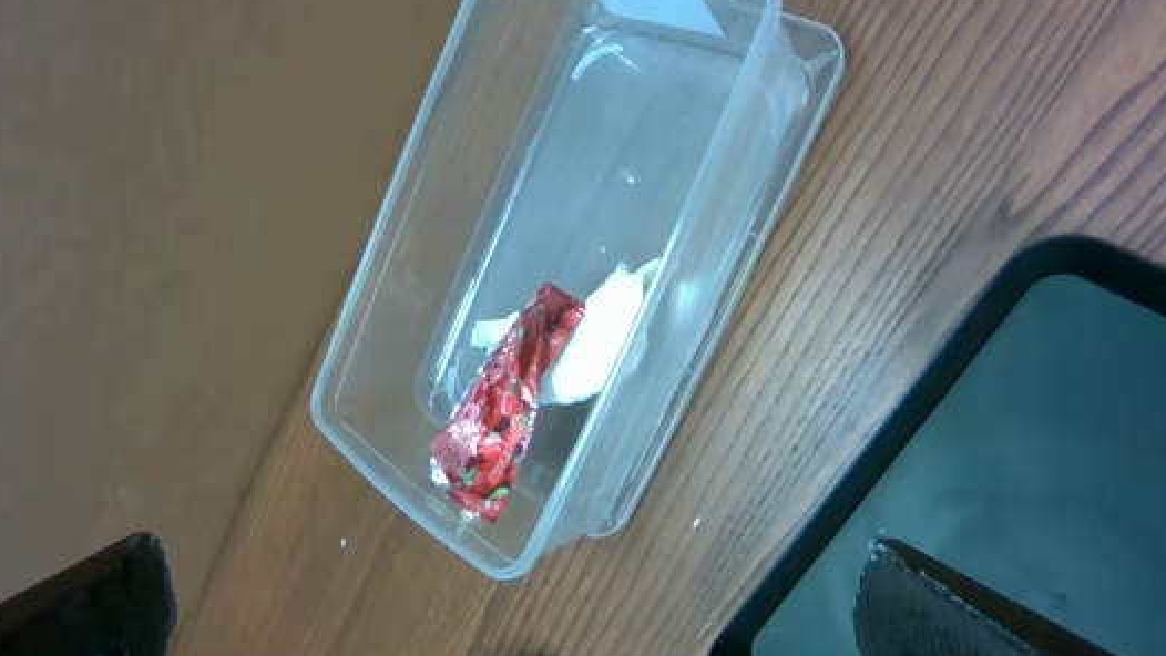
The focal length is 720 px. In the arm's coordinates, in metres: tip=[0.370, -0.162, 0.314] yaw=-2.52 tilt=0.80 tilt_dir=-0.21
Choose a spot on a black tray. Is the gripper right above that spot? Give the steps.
Black tray: at (1080, 258)
Spot straight below the gripper: (878, 453)
Error right in the image ≈ 0.085 m
Error up in the image ≈ 0.088 m
Image right, in the arm's axes = (cos(yaw), sin(yaw)) = (cos(-2.52), sin(-2.52)) = (-0.813, -0.582)
Image up, in the arm's axes = (-sin(yaw), cos(yaw)) = (0.582, -0.813)
Move = error right × image right + error up × image up = 0.085 × (-0.813, -0.582) + 0.088 × (0.582, -0.813) = (-0.018, -0.121) m
New position = tip + move = (0.370, -0.162) + (-0.018, -0.121) = (0.352, -0.283) m
Length of the move = √((-0.018)² + (-0.121)²) = 0.122 m
Lined up (within 0.02 m)? 0.122 ≥ 0.02, so no
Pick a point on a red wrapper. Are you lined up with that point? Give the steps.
Red wrapper: at (479, 446)
Spot straight below the gripper: (878, 453)
Error right in the image ≈ -0.195 m
Error up in the image ≈ -0.001 m
Image right, in the arm's axes = (cos(yaw), sin(yaw)) = (cos(-2.52), sin(-2.52)) = (-0.813, -0.582)
Image up, in the arm's axes = (-sin(yaw), cos(yaw)) = (0.582, -0.813)
Move = error right × image right + error up × image up = -0.195 × (-0.813, -0.582) + (-0.001) × (0.582, -0.813) = (0.158, 0.114) m
New position = tip + move = (0.370, -0.162) + (0.158, 0.114) = (0.528, -0.048) m
Length of the move = √(0.158² + 0.114²) = 0.195 m
Lined up (within 0.02 m)? 0.195 ≥ 0.02, so no
